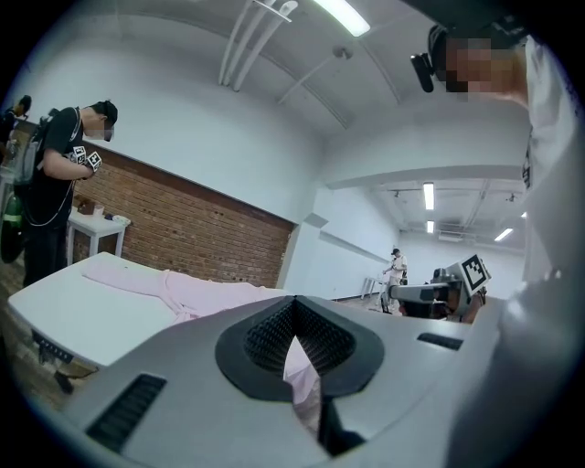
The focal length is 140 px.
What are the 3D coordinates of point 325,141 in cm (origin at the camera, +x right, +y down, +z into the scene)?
(61.0, -166.5, 227.6)

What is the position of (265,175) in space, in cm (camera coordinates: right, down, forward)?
(-35.7, -71.0, 170.7)

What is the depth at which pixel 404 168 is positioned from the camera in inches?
45.04

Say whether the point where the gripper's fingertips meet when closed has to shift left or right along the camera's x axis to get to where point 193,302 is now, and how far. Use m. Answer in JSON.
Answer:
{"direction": "left", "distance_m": 0.400}

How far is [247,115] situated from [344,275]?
3.679 m

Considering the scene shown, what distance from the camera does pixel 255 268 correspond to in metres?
1.880

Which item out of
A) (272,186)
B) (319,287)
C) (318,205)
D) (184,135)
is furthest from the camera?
(319,287)

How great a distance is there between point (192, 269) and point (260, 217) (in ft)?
3.556

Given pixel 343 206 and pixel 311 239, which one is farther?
pixel 343 206

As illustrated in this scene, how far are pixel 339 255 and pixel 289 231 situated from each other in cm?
151.0

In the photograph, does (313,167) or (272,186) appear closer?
(272,186)

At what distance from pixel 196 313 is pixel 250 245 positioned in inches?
57.31

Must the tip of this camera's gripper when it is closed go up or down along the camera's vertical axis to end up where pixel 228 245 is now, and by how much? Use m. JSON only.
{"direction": "down", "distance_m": 0.134}

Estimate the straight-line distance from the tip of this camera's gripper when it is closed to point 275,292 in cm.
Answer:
86.4

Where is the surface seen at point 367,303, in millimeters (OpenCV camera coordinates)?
(2224, 2160, 3539)

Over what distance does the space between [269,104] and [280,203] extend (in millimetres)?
1490

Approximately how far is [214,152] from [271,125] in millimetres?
890

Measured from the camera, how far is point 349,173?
1.721m

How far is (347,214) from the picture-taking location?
2.891 m

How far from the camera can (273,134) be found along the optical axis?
1.691 m

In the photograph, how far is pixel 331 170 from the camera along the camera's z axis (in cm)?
201.0

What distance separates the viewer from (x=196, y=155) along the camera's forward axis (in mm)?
1206

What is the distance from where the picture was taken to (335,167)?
196.3 centimetres

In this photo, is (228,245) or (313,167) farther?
(313,167)

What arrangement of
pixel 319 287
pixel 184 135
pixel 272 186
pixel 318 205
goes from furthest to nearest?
pixel 319 287 → pixel 318 205 → pixel 272 186 → pixel 184 135

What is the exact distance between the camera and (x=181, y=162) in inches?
44.28

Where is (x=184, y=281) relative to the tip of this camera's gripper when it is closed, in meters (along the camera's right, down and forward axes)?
(-0.551, 0.200, 0.453)
